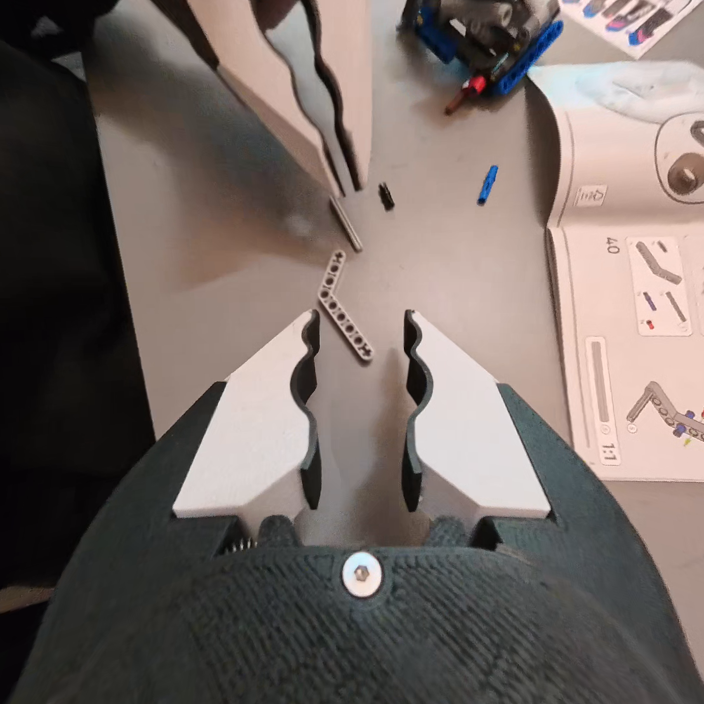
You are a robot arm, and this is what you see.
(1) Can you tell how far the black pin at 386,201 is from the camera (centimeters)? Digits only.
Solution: 19.9
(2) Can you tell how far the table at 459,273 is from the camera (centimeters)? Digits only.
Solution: 18.6
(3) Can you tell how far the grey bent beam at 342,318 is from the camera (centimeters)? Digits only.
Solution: 18.6
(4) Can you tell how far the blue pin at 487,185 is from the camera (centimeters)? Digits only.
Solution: 19.2
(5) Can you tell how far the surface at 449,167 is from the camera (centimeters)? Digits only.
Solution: 20.1
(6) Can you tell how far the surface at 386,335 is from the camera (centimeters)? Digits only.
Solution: 18.2
